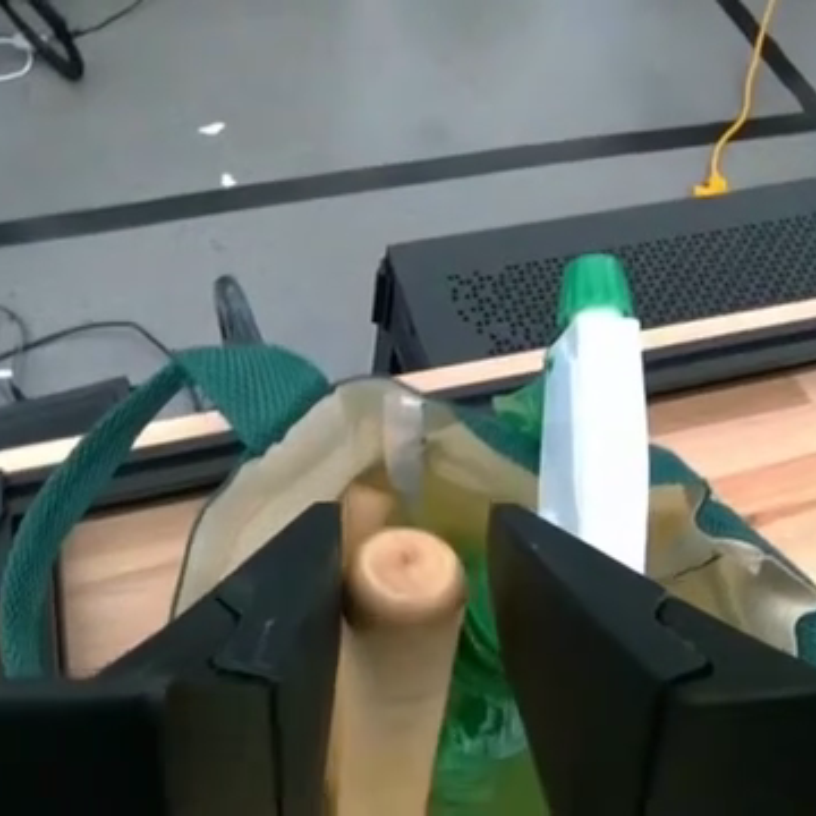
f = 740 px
1. Please say distance from gripper finger tip until the wooden handle seen at (x=404, y=581).
roughly 0.014 m
